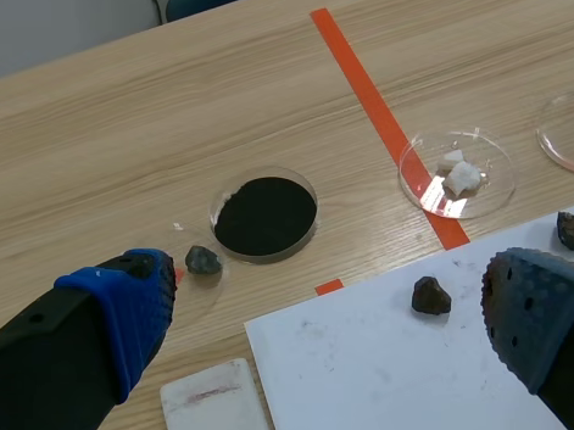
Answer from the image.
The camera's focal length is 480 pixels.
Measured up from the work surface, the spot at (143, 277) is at 8.9 inches.
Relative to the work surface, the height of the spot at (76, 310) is 9.6 inches.
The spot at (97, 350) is 9.1 inches above the work surface.
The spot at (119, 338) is 9.0 inches above the work surface.
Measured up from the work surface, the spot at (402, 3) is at 0.0 inches.
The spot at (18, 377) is 9.9 inches above the work surface.
